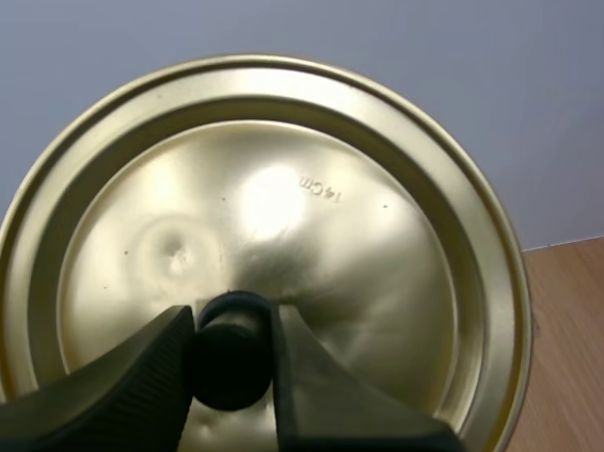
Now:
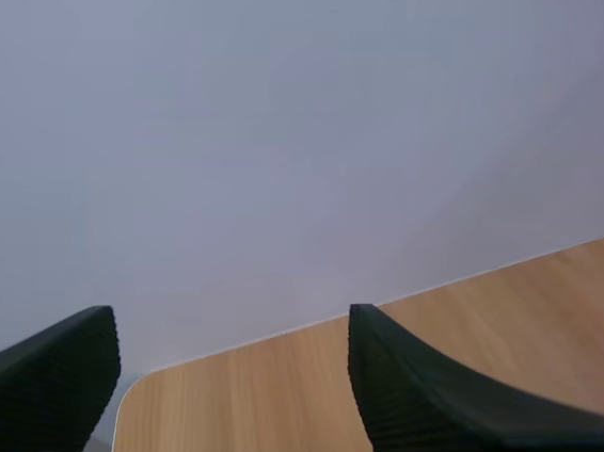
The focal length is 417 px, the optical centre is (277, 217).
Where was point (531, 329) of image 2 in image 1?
[574, 307]
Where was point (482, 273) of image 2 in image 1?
[533, 249]
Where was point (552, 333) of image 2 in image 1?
[595, 312]
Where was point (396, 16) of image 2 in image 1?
[459, 0]
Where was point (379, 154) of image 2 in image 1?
hidden
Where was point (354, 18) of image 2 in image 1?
[417, 3]
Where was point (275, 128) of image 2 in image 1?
hidden
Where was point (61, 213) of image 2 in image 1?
hidden
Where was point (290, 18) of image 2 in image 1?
[356, 3]
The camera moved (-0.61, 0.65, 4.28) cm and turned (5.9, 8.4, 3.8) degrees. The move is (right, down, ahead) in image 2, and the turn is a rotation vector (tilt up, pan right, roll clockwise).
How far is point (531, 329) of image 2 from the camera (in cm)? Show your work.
Match in image 1: (574, 307)
Lens distortion: small
With the camera's turn undone = (574, 307) rotated by (-5.9, -8.4, -3.8) degrees = (502, 326)
Parallax in x = 502 - 531 = -29 px
Pixels from centre = 502 - 277 = 225 px
Depth = (focal length · move right - pixels from centre · move ahead) / parallax = (417 · (-0.61) - 225 · 4.28) / (-29) = (-254.37 - 963) / (-29) = -1217.37 / (-29) = 42.0 cm
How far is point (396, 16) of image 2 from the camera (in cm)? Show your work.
Match in image 1: (459, 0)
Lens distortion: small
With the camera's turn undone = (459, 0) rotated by (-5.9, -8.4, -3.8) degrees = (372, 52)
Parallax in y = 52 - 16 = 36 px
Pixels from centre = 52 - 217 = -165 px
Depth = (focal length · move down - pixels from centre · move ahead) / parallax = (417 · 0.65 - (-165) · 4.28) / 36 = (271.05 - (-706.2)) / 36 = 977.25 / 36 = 27.1 cm
